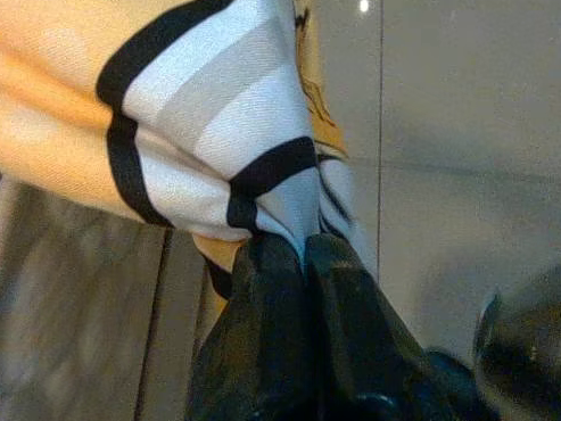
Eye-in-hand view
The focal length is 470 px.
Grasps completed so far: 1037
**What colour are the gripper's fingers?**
The gripper's fingers are black.

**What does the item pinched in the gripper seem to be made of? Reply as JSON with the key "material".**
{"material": "fabric"}

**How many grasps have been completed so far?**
1037 grasps

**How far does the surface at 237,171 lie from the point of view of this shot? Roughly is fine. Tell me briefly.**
I'd say 86 mm.

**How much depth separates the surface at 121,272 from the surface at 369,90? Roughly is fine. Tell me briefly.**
Depth difference is 459 mm.

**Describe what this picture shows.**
A gripper is pinching a piece of yellow-orange cloth with white, grey and black bands above a pale, shiny floor.

